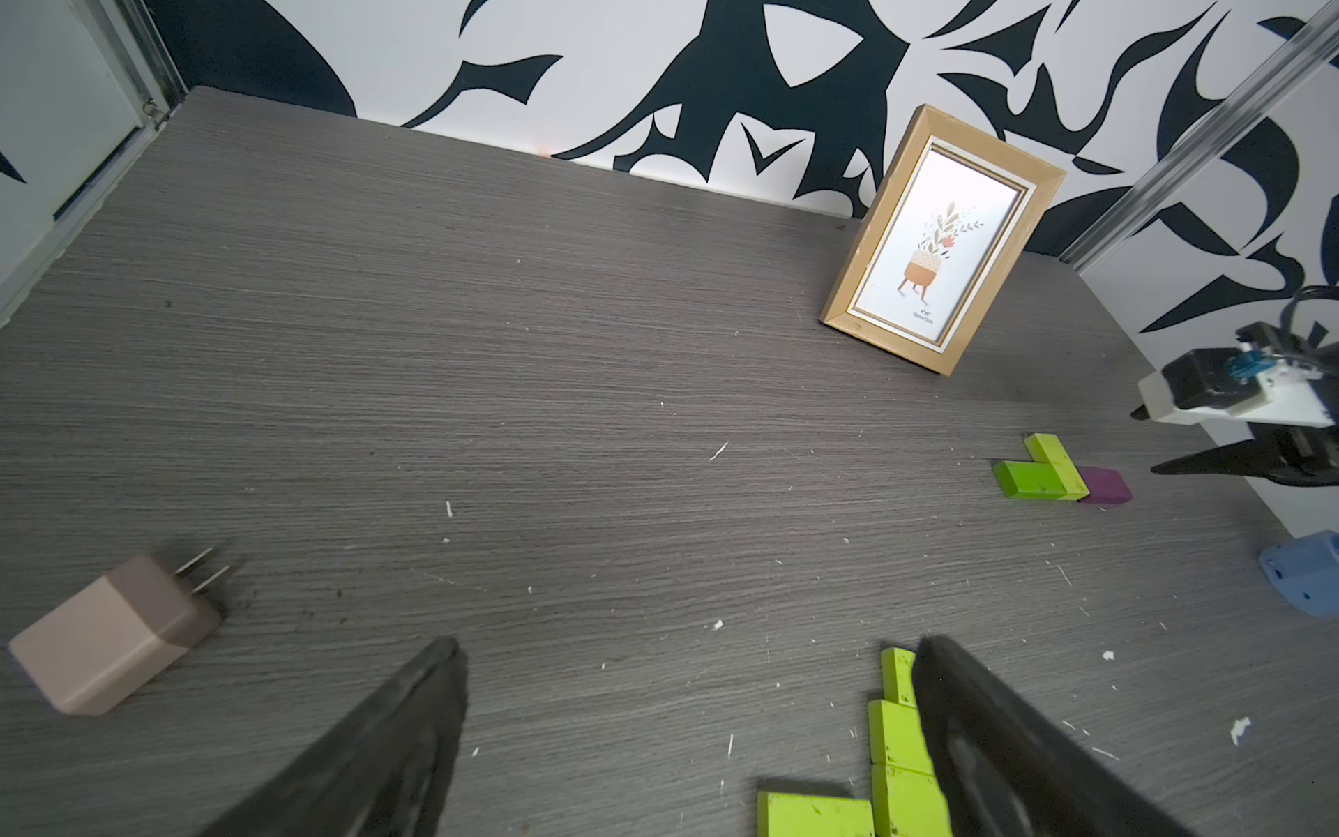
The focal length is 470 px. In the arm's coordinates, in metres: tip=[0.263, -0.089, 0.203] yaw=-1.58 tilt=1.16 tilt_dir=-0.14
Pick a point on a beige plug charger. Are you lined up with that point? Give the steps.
Beige plug charger: pixel (150, 629)
Spot straight below the gripper: (578, 747)
Error right in the picture ~ -0.184 m
Error up in the picture ~ 0.033 m
Picture right, in the arm's axes = (cos(yaw), sin(yaw)) = (cos(-1.58), sin(-1.58)) = (-0.009, -1.000)
Picture up, in the arm's axes = (-sin(yaw), cos(yaw)) = (1.000, -0.009)
Move = error right * picture right + error up * picture up = -0.184 * (-0.009, -1.000) + 0.033 * (1.000, -0.009) = (0.035, 0.184) m
Goal = tip + move = (0.263, -0.089) + (0.035, 0.184) = (0.298, 0.095) m
Length of the move = sqrt(0.035**2 + 0.184**2) = 0.187 m
Lined up (within 0.02 m)? 0.187 >= 0.02, so no
